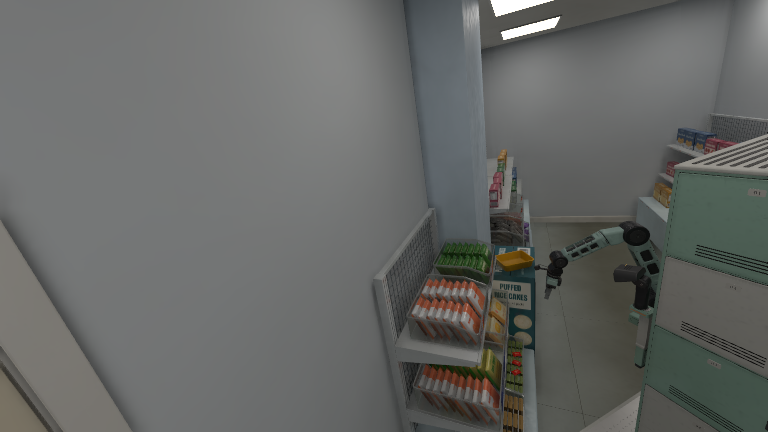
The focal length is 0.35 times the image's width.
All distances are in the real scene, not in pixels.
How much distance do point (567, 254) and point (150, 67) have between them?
1720 millimetres

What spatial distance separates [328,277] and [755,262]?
1239 millimetres

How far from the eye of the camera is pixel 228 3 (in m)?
0.622

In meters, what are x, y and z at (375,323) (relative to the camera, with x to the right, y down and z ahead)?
(-0.035, 0.448, 1.218)

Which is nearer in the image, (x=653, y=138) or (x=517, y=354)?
(x=517, y=354)

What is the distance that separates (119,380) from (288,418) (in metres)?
0.450

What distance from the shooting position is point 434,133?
1.731 metres

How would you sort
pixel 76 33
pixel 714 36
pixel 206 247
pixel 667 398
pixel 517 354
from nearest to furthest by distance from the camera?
pixel 76 33 < pixel 206 247 < pixel 667 398 < pixel 517 354 < pixel 714 36

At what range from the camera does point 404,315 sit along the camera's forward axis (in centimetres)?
151.5

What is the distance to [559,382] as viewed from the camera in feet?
6.990

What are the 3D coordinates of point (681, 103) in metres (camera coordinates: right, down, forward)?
(3.669, -1.387, 3.604)

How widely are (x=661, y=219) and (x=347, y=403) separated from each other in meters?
4.141

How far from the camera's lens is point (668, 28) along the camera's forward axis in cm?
342.2

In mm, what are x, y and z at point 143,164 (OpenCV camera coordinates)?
(-394, -84, 479)

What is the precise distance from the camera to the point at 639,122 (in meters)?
3.825

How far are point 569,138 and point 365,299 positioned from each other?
4.341 metres

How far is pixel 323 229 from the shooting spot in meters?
0.908

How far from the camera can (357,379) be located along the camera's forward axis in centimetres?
108.2

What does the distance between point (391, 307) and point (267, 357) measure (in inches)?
24.32

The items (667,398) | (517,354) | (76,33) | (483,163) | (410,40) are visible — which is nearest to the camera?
(76,33)

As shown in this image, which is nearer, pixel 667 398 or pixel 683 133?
pixel 667 398

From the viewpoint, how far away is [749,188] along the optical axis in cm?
80.5

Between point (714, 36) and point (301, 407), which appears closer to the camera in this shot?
point (301, 407)
